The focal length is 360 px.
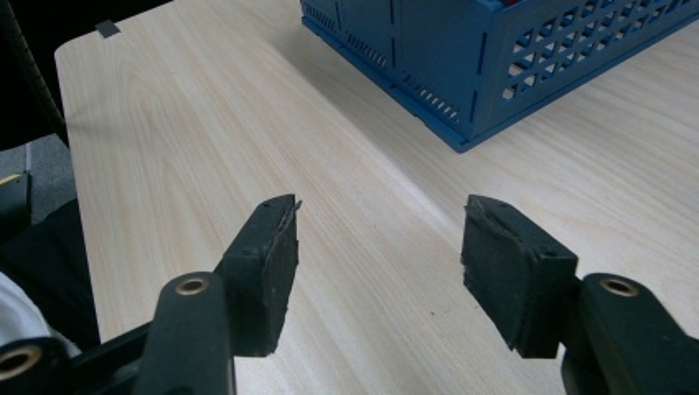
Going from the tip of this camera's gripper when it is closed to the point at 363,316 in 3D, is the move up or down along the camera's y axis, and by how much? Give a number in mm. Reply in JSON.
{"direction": "down", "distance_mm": 55}

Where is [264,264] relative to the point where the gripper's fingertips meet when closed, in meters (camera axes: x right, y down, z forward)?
(-0.025, 0.007, -0.043)

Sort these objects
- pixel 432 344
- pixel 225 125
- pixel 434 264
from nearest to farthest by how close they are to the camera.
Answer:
pixel 432 344, pixel 434 264, pixel 225 125

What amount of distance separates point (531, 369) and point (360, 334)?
0.079 metres

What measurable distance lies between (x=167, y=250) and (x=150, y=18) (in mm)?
370

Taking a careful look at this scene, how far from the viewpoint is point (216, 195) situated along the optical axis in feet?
0.819

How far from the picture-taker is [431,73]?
0.237m

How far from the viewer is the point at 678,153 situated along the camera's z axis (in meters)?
0.217

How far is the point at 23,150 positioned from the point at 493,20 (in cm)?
179.3

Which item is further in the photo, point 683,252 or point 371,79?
point 371,79

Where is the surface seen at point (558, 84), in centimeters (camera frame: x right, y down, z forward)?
(14.6, -7.8, 24.9)

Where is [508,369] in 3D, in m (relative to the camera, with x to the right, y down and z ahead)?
(0.072, 0.078, 0.159)

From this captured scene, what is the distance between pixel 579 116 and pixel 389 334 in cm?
20.0

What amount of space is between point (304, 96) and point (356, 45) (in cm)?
6.5

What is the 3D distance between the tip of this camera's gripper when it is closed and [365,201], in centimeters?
11.6

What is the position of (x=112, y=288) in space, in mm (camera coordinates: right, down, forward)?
(-143, 56, 215)

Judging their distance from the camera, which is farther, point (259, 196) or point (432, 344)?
point (259, 196)

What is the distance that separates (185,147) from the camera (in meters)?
0.286

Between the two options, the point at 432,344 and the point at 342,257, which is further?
the point at 342,257

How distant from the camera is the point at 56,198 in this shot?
118.2cm

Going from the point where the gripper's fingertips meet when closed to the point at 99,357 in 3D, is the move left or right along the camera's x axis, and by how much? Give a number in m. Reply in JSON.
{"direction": "left", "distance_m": 0.051}

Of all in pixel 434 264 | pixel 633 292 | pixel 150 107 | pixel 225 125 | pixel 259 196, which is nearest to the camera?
pixel 633 292

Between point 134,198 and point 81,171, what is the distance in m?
0.068

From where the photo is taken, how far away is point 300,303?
7.58 inches

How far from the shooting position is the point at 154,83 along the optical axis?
353 mm

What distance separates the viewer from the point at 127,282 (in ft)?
0.710

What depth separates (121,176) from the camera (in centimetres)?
27.5
